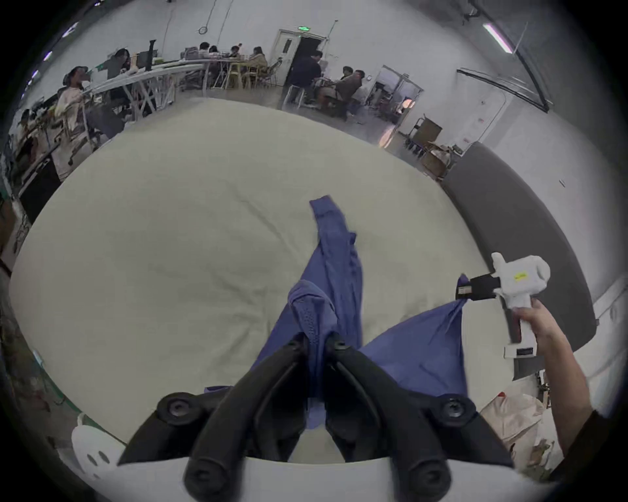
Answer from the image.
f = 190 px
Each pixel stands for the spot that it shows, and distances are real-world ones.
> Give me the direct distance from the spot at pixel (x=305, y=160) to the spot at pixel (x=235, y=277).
approx. 48.2 cm
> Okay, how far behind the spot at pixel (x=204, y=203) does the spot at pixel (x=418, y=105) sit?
approx. 430.0 cm
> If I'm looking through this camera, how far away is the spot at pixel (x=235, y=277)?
approx. 29.8 cm
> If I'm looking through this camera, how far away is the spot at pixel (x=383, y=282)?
approx. 40.7 cm
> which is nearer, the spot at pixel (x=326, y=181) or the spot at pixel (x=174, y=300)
the spot at pixel (x=174, y=300)
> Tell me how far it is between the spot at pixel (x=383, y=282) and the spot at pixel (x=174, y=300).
approx. 41.9 cm
